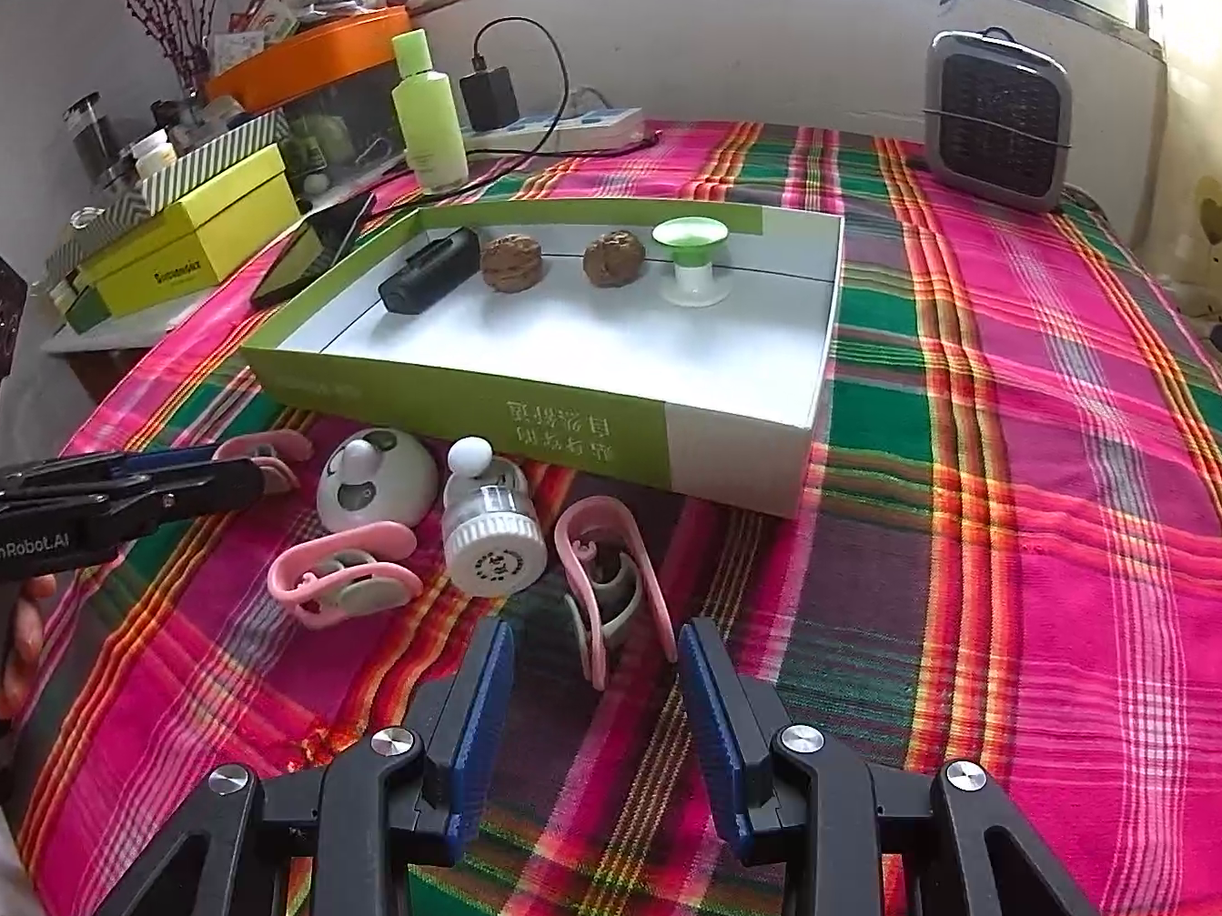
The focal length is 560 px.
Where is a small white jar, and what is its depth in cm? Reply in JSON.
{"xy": [495, 535], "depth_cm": 13.9}
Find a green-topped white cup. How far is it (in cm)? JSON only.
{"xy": [692, 257], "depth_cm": 21.9}
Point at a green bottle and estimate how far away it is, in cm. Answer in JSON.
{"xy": [427, 112], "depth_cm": 37.3}
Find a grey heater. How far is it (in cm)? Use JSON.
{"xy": [1000, 121], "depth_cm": 25.0}
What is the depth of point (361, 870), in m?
0.05
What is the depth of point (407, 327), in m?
0.26
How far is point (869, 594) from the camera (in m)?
0.14
